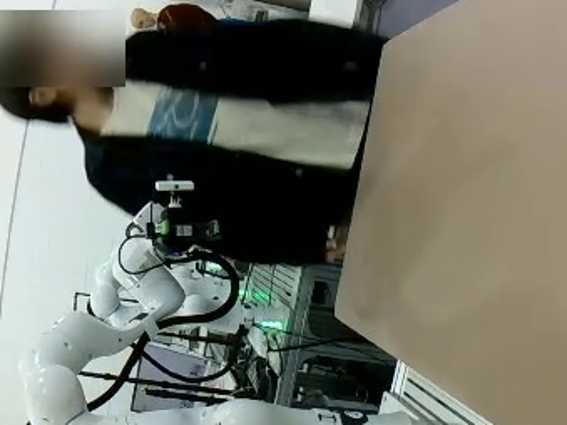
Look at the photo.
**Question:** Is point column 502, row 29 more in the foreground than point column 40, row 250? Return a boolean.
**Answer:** True

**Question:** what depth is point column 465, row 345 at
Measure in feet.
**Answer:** Around 2.5 feet.

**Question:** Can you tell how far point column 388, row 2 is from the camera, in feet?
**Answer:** Around 12.3 feet.

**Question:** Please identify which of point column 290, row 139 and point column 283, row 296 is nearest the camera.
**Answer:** Point column 290, row 139.

